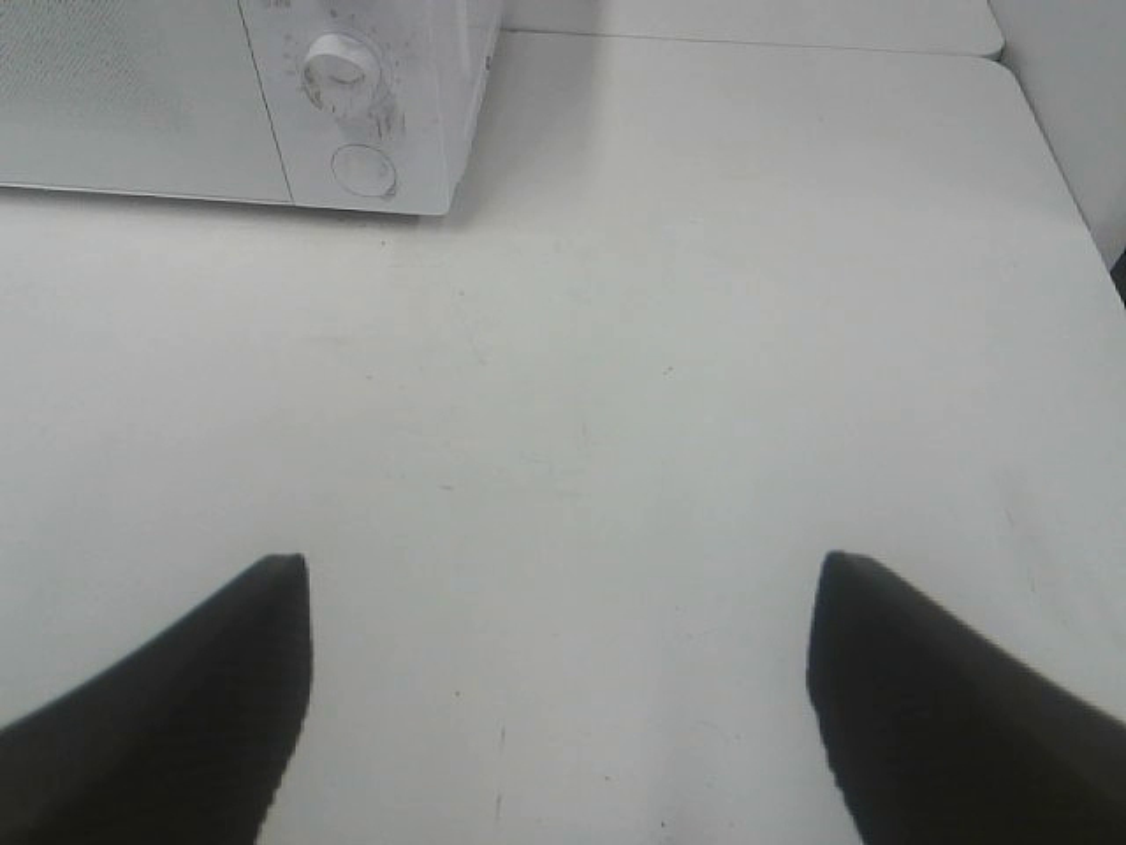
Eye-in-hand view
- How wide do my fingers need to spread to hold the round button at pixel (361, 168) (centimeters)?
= 3.5
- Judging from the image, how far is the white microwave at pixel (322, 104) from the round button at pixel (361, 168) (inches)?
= 2.1
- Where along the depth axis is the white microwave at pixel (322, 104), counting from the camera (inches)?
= 17.5
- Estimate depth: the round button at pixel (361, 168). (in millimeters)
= 495
